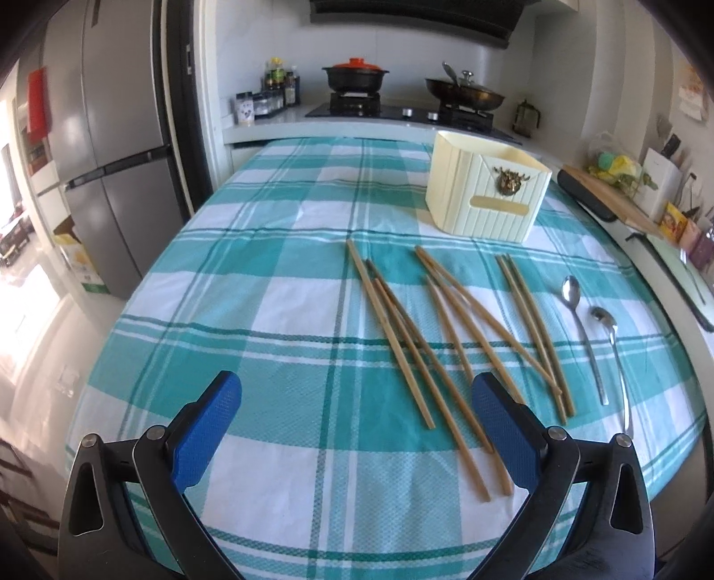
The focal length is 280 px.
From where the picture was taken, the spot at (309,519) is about 131 millimeters away.
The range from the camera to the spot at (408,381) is 209 millimeters.
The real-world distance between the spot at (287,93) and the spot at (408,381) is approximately 1244 millimeters.
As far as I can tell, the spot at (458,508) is 135 millimeters from the camera.
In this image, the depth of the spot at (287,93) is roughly 938 millimeters.
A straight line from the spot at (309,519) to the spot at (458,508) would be 100 millimeters long.
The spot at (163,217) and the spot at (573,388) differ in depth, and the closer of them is the spot at (573,388).
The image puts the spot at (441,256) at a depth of 328 millimeters.
